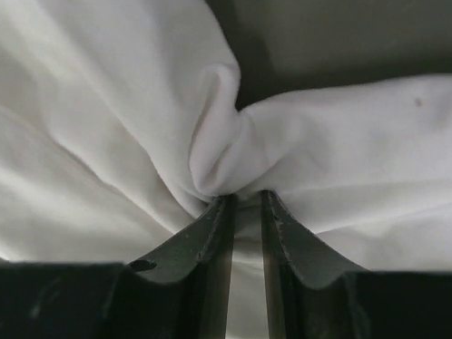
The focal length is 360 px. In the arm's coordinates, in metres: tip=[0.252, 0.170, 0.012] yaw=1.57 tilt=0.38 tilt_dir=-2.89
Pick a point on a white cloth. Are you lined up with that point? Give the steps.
White cloth: pixel (105, 130)
Where the gripper would land: (246, 195)
Gap right in the image: about -0.052 m
Gap up in the image: about 0.031 m
Image right, in the arm's axes = (cos(yaw), sin(yaw)) = (cos(1.57), sin(1.57)) = (0.001, 1.000)
Image up, in the arm's axes = (-sin(yaw), cos(yaw)) = (-1.000, 0.001)
Move = gap right * image right + gap up * image up = -0.052 * (0.001, 1.000) + 0.031 * (-1.000, 0.001) = (-0.031, -0.052) m
Target = tip + move = (0.252, 0.170) + (-0.031, -0.052) = (0.221, 0.118) m
Distance to move = sqrt((-0.031)^2 + (-0.052)^2) = 0.061 m
Lined up (within 0.02 m)? 0.061 >= 0.02, so no
